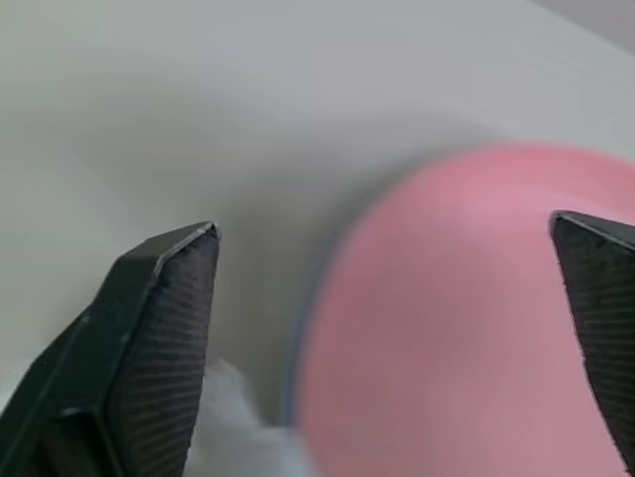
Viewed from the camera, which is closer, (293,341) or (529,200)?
(293,341)

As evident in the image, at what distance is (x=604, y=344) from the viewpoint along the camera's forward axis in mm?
84

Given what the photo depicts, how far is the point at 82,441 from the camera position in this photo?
0.060m

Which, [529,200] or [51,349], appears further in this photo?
[529,200]

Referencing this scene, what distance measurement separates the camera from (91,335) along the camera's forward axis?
0.217 feet

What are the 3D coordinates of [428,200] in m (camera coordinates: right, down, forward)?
(0.037, -0.013, 0.190)

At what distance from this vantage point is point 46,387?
0.062 meters

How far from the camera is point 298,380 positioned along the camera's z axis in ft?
0.455

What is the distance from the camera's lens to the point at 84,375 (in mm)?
62

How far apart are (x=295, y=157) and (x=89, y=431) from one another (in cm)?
15.8

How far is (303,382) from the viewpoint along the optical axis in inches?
5.34

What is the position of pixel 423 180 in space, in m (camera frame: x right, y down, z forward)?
(0.035, -0.019, 0.186)

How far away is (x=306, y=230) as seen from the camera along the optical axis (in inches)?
7.46

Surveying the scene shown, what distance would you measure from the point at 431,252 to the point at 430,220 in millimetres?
11

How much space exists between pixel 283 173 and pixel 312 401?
0.094 metres

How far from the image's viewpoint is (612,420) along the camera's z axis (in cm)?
8.2

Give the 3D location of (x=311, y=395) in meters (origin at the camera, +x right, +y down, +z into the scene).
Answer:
(-0.001, 0.036, 0.132)

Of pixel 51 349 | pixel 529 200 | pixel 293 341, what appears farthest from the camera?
pixel 529 200

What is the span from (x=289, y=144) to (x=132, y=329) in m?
0.153

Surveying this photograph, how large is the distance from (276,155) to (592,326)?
0.139 meters

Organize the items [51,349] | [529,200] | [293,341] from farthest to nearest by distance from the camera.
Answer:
[529,200], [293,341], [51,349]
